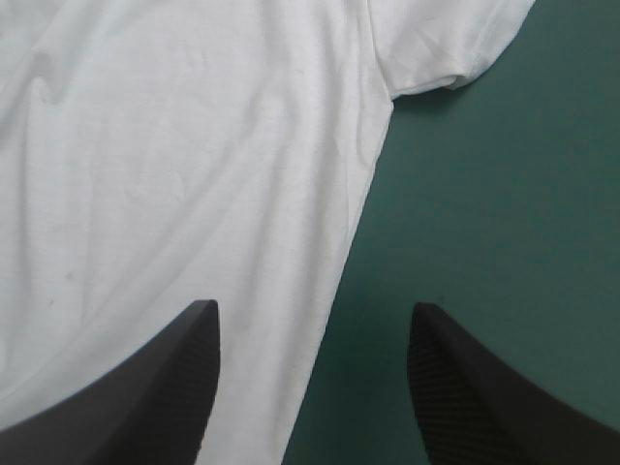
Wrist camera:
sideways move to the T-shirt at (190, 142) (inches) ... left by 2.5
the T-shirt ahead of fingertips along the approach axis (inches) ... 5.7
vertical gripper jog to the T-shirt in wrist frame (inches) ... up by 0.7
